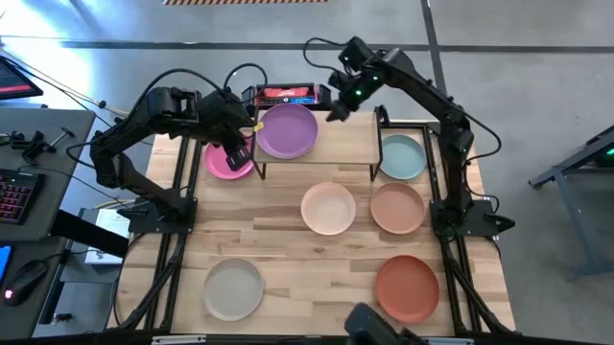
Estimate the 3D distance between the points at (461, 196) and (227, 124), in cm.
68.1
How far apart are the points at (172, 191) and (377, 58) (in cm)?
68.2
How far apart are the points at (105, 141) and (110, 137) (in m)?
0.018
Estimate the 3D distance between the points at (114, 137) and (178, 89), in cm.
15.7
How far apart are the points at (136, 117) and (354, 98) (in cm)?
51.0
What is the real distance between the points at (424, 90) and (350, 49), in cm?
20.3
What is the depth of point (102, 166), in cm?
63.4
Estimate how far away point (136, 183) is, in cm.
75.0
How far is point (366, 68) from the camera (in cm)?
72.8
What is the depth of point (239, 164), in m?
0.678
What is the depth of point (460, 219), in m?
0.940
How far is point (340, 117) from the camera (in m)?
0.777
